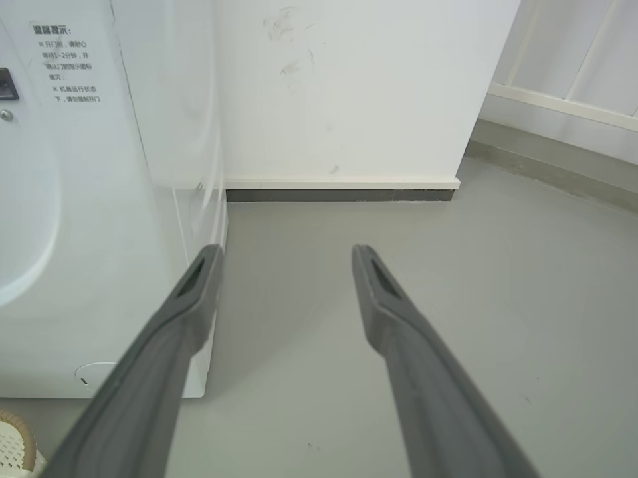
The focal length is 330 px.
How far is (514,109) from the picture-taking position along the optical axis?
139.1 cm

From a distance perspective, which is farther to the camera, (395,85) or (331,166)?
(331,166)

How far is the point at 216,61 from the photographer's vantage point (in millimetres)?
739

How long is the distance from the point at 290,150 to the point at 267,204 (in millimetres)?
180

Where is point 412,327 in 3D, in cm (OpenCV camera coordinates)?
(2.2, 2.1, 8.3)

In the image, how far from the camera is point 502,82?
1.336m

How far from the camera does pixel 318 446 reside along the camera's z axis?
1.601 ft

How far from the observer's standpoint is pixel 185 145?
383mm

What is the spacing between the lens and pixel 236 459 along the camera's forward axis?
1.511 ft

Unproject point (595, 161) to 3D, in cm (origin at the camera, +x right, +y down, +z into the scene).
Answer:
(98.8, -27.8, 125.1)

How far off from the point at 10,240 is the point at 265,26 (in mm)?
662

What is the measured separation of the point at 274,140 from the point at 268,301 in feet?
1.449

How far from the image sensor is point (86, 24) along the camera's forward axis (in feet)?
0.587

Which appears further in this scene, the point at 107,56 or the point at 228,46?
the point at 228,46

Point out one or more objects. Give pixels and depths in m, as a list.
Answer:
- white wall (357, 85): 0.816 m

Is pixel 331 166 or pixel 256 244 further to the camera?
pixel 331 166

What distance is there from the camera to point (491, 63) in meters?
0.828

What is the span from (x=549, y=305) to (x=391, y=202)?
1.549ft
